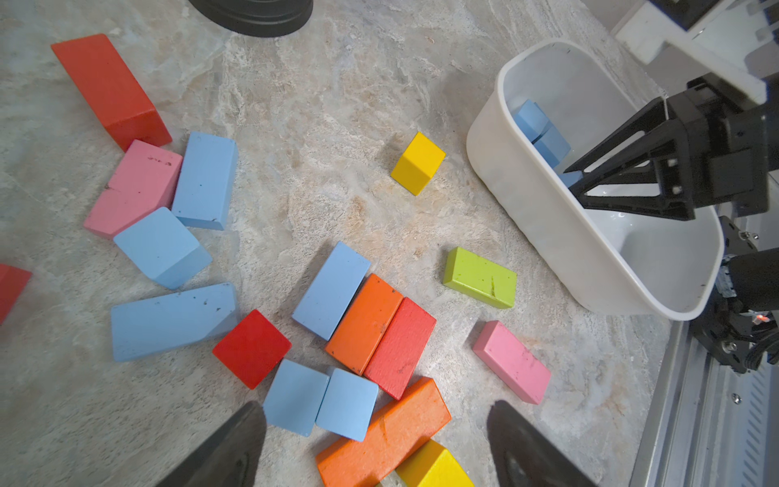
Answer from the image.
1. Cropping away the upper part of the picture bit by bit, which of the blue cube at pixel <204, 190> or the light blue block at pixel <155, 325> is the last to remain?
the light blue block
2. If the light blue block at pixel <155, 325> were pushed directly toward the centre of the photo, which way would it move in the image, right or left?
right
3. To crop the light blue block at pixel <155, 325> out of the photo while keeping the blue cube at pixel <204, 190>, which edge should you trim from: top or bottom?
bottom
